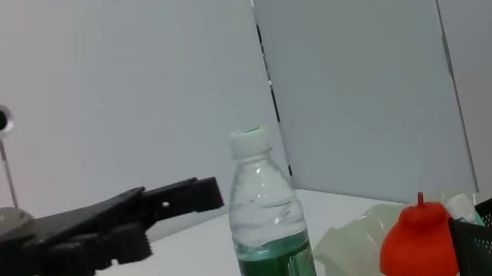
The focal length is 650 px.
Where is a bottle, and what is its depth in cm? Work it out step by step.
Pixel: (266, 217)
Edges: (231, 231), (303, 216)
Size in the image = sqrt((303 - 231)^2 + (231 - 216)^2) = 74 px
True size: about 5.9 cm
Distance from the camera = focal length * true size / size in the image = 650 * 5.9 / 74 = 51.8 cm
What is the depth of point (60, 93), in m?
0.89
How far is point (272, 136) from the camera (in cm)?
107.0
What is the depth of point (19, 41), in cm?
86.9
